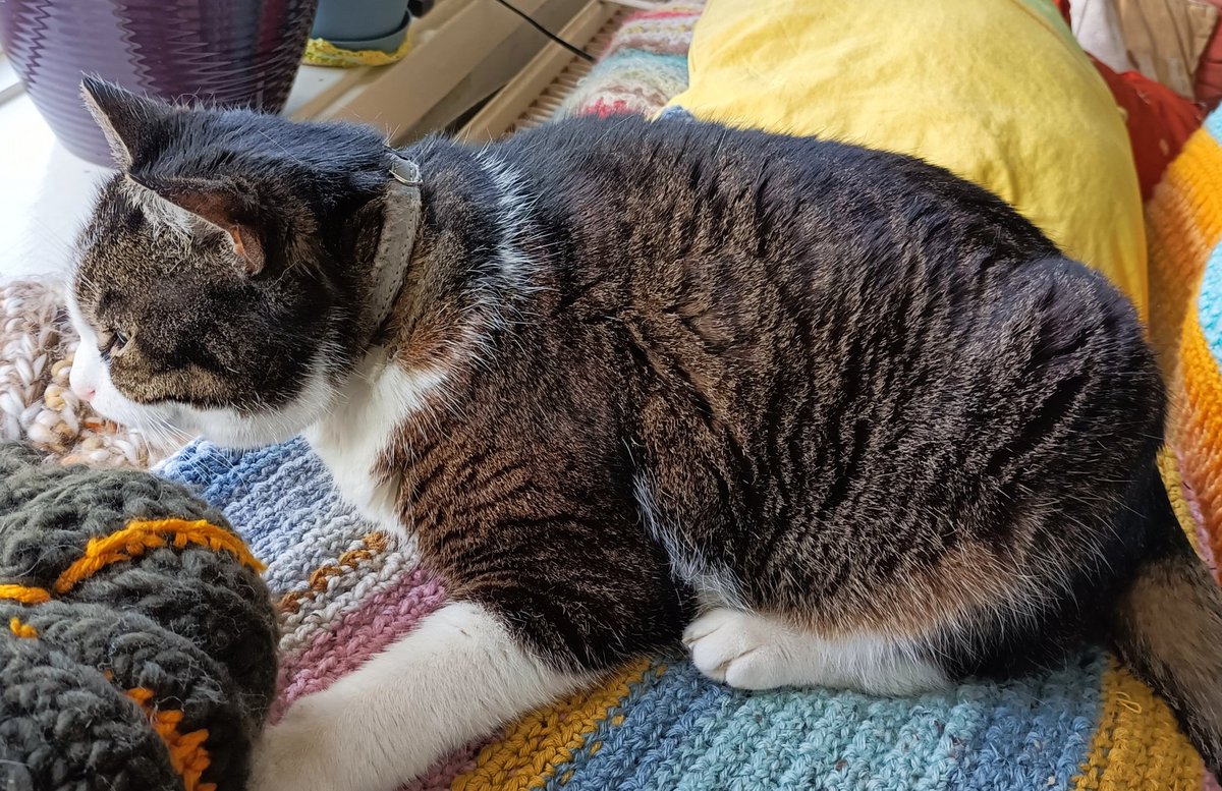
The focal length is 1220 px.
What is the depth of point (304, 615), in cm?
43.4
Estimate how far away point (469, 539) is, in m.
0.42
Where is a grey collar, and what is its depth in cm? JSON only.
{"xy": [396, 236], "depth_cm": 41.6}
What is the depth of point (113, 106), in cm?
40.3
